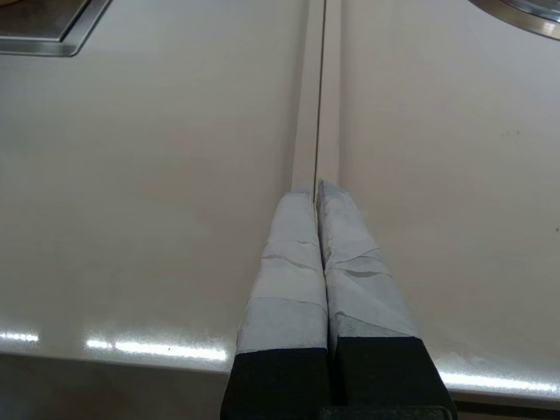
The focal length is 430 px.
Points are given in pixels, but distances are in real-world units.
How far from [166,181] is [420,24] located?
29.9 centimetres

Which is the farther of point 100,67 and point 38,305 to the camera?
point 100,67

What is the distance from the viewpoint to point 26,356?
200 millimetres

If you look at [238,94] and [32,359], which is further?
[238,94]

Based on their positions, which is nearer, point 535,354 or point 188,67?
point 535,354

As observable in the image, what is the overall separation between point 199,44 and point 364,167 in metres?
0.184

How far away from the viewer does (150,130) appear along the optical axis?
30.2 cm

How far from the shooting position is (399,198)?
282 mm

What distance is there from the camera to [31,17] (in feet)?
1.253

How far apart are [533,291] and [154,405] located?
0.213 metres

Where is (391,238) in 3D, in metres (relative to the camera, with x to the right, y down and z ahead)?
(0.067, 0.018, 0.261)

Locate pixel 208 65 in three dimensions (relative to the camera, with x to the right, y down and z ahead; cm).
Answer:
(-5.8, -11.6, 35.2)

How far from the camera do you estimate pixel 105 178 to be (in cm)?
27.3

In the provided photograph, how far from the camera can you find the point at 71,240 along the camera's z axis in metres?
0.243

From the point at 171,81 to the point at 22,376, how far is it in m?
0.228

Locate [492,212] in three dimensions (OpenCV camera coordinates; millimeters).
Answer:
(136, 2, 276)

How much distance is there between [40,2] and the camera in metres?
0.399

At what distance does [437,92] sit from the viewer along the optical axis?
35.3 cm

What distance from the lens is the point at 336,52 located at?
1.135ft

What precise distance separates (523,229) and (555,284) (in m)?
0.039

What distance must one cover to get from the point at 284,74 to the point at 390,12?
16.1 centimetres
